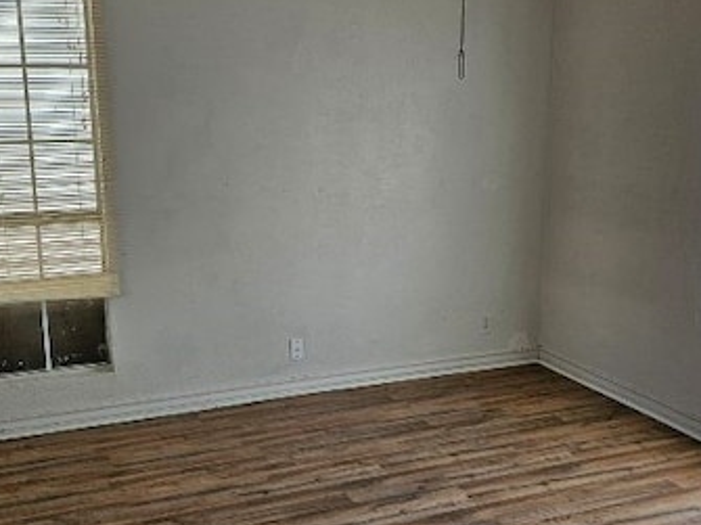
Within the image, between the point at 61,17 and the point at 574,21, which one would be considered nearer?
the point at 61,17

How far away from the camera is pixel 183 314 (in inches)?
170

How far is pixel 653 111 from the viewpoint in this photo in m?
4.20

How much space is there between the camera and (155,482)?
3598 millimetres

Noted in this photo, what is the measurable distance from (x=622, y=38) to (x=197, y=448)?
3.01 metres

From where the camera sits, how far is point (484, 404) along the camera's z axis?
14.9 ft

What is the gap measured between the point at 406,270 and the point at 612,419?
1.37 m

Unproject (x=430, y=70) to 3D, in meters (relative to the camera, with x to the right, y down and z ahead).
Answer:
(0.44, -1.06, 4.62)

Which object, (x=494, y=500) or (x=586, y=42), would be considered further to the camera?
(x=586, y=42)

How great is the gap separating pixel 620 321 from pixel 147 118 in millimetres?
2721

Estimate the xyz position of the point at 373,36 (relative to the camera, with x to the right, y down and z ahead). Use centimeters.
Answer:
(12, -120, 445)

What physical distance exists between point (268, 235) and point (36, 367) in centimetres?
136

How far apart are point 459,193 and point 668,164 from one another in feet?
3.87

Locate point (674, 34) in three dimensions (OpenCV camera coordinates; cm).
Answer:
(155, -109, 403)

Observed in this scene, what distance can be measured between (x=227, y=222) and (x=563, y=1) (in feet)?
7.61

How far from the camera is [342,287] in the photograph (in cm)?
466

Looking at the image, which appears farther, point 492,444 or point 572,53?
point 572,53

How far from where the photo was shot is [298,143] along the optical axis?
4.40m

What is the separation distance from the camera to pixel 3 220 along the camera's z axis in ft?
12.6

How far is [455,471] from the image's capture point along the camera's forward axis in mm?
3719

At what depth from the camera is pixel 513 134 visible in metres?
4.93
